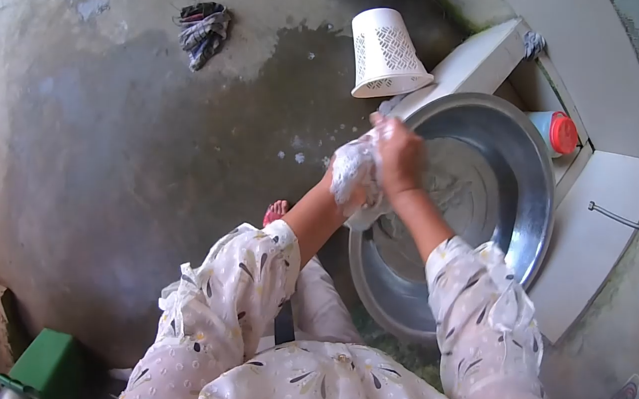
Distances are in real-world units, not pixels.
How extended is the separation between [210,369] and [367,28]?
41.45 inches

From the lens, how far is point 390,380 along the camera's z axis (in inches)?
10.11

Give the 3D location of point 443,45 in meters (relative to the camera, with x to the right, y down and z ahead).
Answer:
(0.539, -0.690, 1.159)

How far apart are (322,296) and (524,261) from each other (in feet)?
2.108

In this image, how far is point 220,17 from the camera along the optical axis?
978 mm

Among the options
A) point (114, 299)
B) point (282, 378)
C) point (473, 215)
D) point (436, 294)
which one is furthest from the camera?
point (114, 299)

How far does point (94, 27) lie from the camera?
37.47 inches

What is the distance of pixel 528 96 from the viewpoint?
0.964 m

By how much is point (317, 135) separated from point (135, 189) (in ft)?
2.573

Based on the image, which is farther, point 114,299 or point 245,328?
point 114,299

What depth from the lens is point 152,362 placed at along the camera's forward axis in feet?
0.689

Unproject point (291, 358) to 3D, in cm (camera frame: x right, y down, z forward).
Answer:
(-2.8, 15.4, 26.9)

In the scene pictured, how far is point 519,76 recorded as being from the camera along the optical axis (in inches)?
36.78

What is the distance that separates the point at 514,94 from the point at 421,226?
100.3cm

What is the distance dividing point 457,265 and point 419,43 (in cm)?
114.2

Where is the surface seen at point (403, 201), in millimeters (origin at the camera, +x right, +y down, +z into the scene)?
(113, 3, 402)

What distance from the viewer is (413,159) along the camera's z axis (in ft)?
1.286

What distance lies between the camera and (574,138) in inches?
32.72

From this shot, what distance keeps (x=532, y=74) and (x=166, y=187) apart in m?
1.501

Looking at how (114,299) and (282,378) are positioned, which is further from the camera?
(114,299)

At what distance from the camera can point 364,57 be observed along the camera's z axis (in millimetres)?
957

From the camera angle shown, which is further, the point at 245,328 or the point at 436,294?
the point at 436,294

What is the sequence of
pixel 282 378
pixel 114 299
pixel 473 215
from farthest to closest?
pixel 114 299 > pixel 473 215 > pixel 282 378
